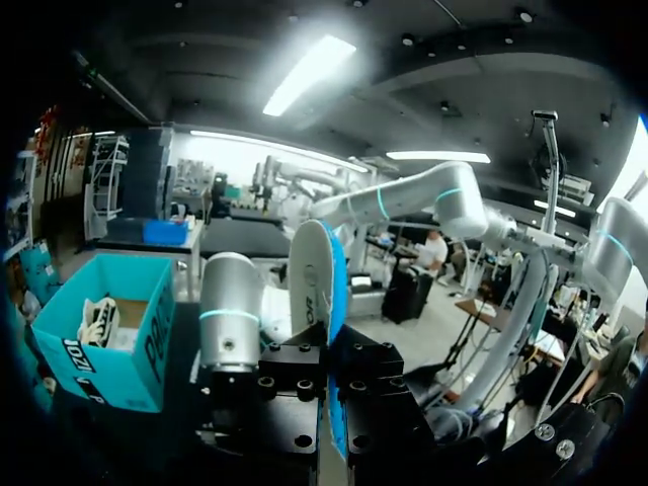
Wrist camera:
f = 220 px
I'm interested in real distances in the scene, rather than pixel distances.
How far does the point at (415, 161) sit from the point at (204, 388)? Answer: It comes to 18.0 feet.
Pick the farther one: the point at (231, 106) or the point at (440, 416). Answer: I'd go with the point at (231, 106).
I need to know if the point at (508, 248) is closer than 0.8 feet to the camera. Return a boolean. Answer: false
